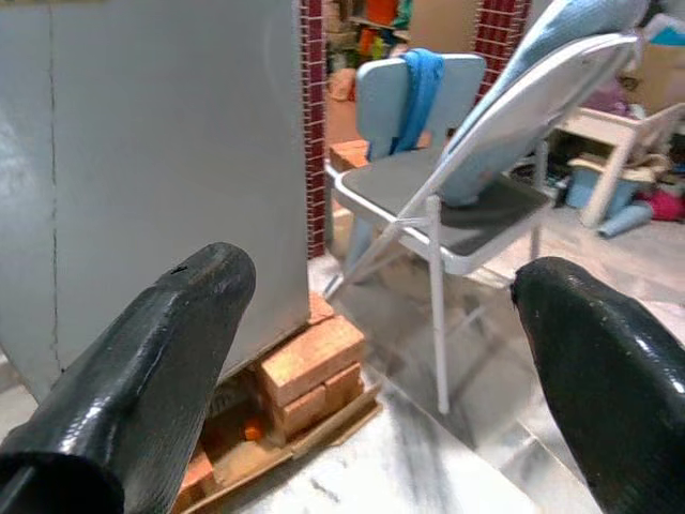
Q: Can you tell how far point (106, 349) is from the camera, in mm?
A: 62
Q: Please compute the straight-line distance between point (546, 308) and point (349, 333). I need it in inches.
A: 32.4
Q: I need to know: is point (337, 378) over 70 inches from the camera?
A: no
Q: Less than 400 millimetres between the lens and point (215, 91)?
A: no
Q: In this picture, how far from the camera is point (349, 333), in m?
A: 0.896
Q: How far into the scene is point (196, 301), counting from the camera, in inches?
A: 2.9
